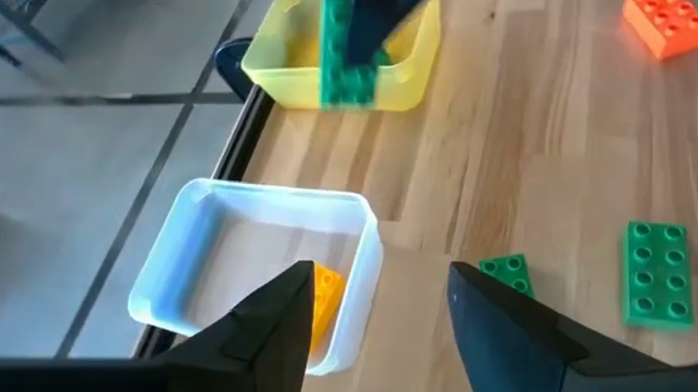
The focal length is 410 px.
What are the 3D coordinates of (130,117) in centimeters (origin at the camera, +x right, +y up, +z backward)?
(-120.4, 43.5, -225.4)

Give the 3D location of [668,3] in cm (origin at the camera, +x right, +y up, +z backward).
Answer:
(25.4, 15.3, -32.5)

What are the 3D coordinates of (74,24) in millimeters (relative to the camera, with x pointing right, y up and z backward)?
(-2093, 1309, -3129)

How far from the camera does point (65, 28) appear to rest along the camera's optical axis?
313.9 cm

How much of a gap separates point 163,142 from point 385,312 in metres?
1.998

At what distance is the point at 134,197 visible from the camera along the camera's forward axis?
6.241 feet

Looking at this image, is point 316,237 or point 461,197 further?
point 316,237

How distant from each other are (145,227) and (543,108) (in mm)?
1788

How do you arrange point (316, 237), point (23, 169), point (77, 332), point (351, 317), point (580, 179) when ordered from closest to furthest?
point (351, 317)
point (580, 179)
point (316, 237)
point (77, 332)
point (23, 169)

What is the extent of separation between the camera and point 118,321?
1551 mm

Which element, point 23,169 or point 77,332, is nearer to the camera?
point 77,332

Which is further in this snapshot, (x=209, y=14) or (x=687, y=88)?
(x=209, y=14)

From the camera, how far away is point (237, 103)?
1.964 metres

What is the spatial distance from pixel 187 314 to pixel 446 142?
283 mm

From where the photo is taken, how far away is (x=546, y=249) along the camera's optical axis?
0.288 m

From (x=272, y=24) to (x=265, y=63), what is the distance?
4.5 cm

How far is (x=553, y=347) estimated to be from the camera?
0.062 m

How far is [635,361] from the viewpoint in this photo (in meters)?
0.059

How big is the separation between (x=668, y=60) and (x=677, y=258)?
0.178 meters

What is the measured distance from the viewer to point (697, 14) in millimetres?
311

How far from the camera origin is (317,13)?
0.465 m

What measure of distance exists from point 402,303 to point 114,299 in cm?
168.0

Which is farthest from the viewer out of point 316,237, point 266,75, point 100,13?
point 100,13
